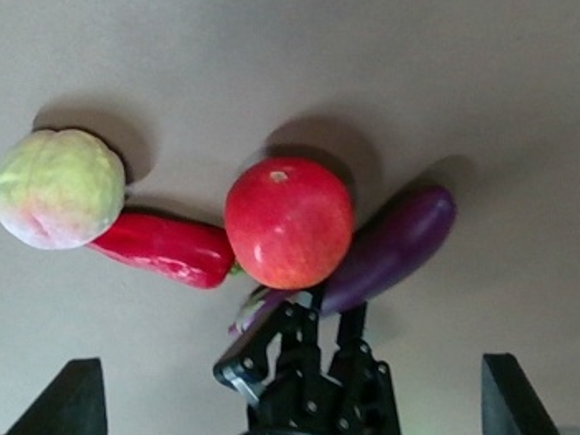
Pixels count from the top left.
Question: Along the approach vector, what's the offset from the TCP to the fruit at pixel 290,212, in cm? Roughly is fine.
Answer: About 19 centimeters, forward only.

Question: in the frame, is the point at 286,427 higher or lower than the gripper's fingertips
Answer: In the frame, the point at 286,427 appears lower than the gripper's fingertips.

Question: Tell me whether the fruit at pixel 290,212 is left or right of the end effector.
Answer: Left, judging by the image.

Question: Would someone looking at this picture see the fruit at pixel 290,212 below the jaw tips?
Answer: No.

